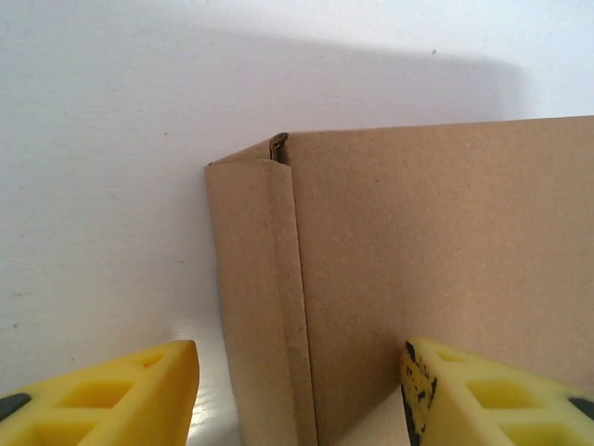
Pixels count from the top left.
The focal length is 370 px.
* **depth order pixel (x=292, y=123) vs pixel (x=64, y=397) - farther:** pixel (x=292, y=123)
* **pixel (x=435, y=343) range from camera (centimeters):** 8.2
* **depth reading for pixel (x=123, y=102) (centimeters):** 9.0
* **pixel (x=308, y=259) observed depth (centimeters):** 7.4
* **pixel (x=263, y=258) depth (from camera) (centimeters):** 7.7
* **camera range to pixel (x=284, y=260) (centimeters):** 7.2
* **pixel (x=284, y=260)–pixel (x=308, y=259) distance (centimeters):** 0.5
